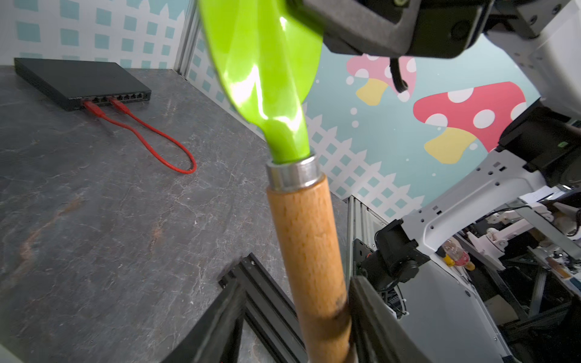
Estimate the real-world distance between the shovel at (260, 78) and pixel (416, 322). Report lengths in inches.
23.5 in
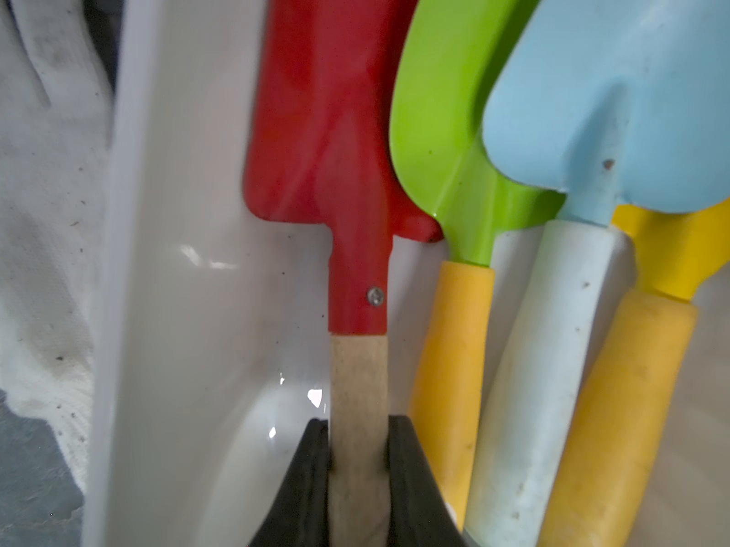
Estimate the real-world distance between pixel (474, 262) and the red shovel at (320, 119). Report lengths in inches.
2.4 in
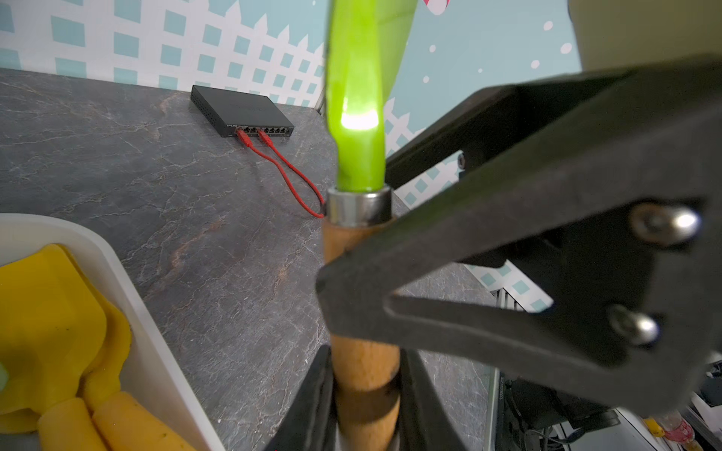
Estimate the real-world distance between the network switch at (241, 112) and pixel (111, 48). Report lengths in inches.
7.3 in
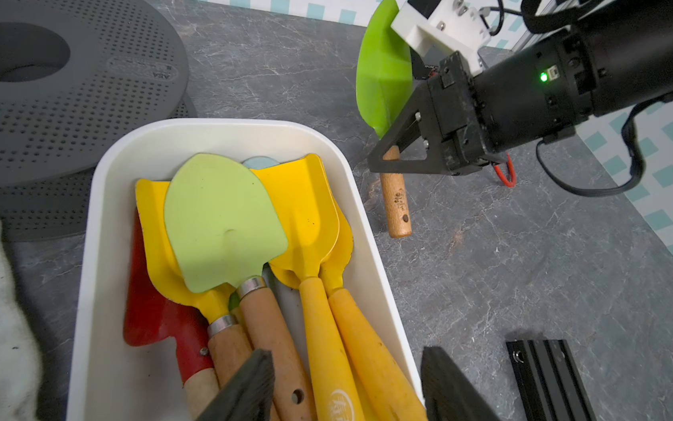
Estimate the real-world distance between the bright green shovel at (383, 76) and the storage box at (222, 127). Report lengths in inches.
6.0 in
